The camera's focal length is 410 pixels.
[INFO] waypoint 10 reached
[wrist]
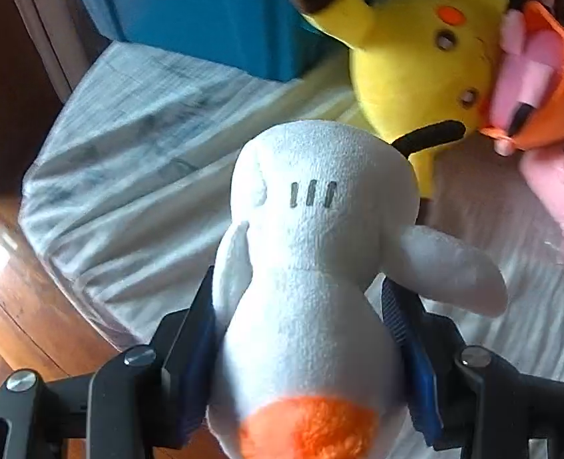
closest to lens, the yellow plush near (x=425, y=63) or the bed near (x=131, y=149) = yellow plush
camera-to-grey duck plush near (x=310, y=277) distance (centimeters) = 9.3
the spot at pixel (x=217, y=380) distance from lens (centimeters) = 8.7
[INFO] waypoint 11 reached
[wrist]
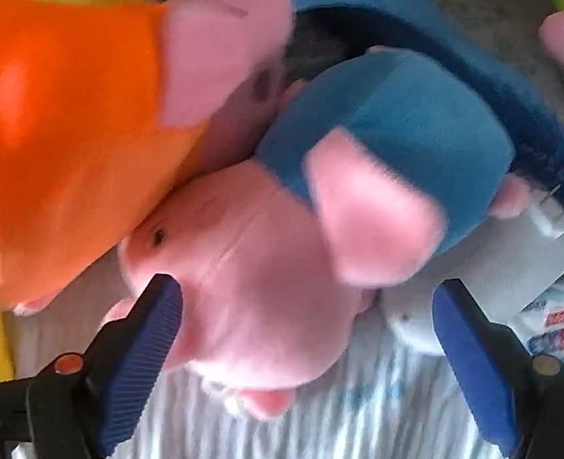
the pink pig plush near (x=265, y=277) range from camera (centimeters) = 13.8
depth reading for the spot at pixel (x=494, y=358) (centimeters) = 7.8
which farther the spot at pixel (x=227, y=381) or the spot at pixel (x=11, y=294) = spot at pixel (x=227, y=381)
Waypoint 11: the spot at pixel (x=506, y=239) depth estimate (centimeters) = 18.9
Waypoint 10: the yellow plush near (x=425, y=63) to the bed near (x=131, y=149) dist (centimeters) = 28.5
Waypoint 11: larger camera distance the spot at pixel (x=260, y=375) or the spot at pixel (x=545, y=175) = spot at pixel (x=545, y=175)
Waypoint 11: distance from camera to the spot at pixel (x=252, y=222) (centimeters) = 14.5
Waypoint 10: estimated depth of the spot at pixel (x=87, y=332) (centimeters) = 106.5
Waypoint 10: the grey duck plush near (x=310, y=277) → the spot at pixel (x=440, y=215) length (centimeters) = 27.1
